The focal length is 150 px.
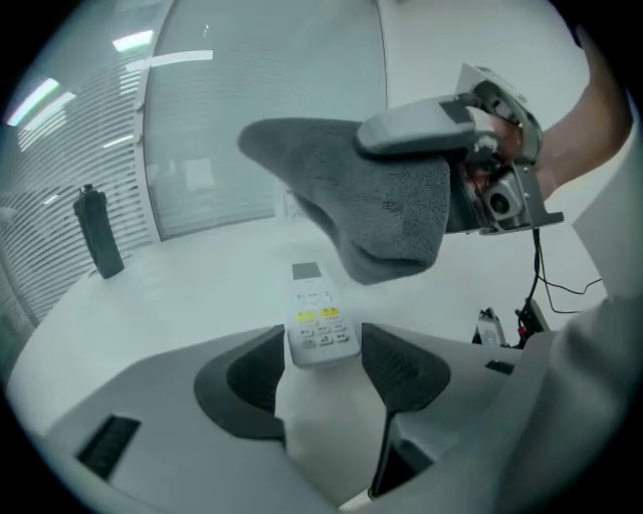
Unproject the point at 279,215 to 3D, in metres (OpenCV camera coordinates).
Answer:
(-0.138, -0.129, 0.465)

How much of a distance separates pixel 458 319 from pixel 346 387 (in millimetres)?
141

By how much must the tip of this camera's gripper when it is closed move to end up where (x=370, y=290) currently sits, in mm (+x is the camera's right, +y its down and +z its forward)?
(50, -10, 70)

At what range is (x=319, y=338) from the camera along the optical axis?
0.067 metres

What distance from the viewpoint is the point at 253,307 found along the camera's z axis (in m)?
0.151

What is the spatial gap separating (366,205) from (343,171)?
31 millimetres

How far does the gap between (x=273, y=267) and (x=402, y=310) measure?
7.30 inches

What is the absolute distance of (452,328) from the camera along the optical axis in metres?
0.118

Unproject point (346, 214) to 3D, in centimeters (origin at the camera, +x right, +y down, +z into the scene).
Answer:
(1.7, -3.1, 11.1)

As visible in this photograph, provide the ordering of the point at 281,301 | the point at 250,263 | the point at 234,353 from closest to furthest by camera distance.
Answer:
the point at 234,353 < the point at 281,301 < the point at 250,263

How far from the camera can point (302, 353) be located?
2.42 inches

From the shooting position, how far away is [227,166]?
410 millimetres

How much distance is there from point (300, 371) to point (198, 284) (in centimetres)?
18.5

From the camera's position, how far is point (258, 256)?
0.848ft

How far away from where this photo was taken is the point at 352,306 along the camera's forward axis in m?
0.157

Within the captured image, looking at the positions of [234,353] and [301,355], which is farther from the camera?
[301,355]

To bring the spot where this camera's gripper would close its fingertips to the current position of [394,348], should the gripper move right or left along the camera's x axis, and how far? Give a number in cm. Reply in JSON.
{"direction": "right", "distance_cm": 1.9}

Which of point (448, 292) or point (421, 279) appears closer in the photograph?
point (448, 292)

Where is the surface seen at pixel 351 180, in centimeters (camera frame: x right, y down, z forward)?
(2.1, -5.6, 10.5)

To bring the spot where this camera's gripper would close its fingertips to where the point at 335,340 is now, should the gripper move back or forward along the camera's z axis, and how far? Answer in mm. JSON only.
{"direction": "back", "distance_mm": 44}

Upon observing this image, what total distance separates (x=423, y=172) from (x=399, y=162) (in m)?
0.020

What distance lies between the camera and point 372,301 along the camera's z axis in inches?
6.40

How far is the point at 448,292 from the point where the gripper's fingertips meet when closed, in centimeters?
17.2

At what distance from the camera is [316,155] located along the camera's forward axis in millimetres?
106

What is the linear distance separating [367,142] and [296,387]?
7.56 inches

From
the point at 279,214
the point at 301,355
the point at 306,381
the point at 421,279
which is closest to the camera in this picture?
the point at 301,355

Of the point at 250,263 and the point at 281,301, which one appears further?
the point at 250,263
